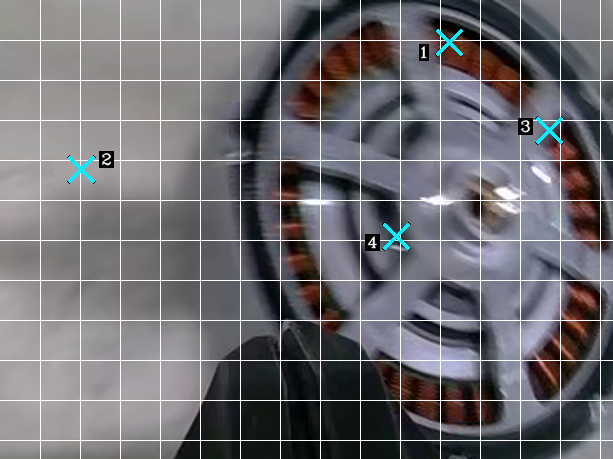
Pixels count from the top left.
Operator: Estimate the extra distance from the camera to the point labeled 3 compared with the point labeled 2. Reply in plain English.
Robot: 2.7 cm behind.
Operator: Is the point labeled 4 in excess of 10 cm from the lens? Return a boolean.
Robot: true
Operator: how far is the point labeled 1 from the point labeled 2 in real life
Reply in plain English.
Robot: Somewhere around 7.5 cm.
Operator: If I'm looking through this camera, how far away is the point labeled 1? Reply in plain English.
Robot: I'd estimate 14.8 cm.
